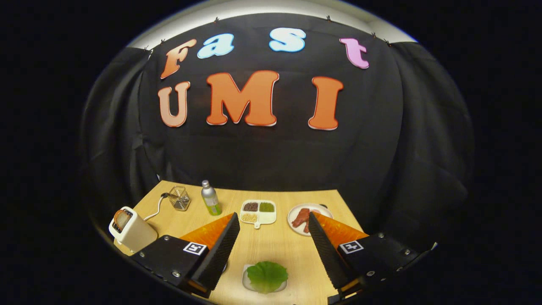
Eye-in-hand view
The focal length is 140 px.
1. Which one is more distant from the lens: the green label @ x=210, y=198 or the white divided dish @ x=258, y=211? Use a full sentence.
Measured from the camera, the farther of the green label @ x=210, y=198 and the white divided dish @ x=258, y=211 is the white divided dish.
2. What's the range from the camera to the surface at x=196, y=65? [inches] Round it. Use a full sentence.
The range from the camera to the surface at x=196, y=65 is 20 in.
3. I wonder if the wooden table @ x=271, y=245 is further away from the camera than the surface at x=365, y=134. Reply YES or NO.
NO
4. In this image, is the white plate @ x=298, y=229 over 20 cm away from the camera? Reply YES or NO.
YES
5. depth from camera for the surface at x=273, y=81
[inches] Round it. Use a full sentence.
The depth of the surface at x=273, y=81 is 22 in.
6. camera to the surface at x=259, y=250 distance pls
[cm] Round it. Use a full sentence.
The camera is separated from the surface at x=259, y=250 by 36 cm.
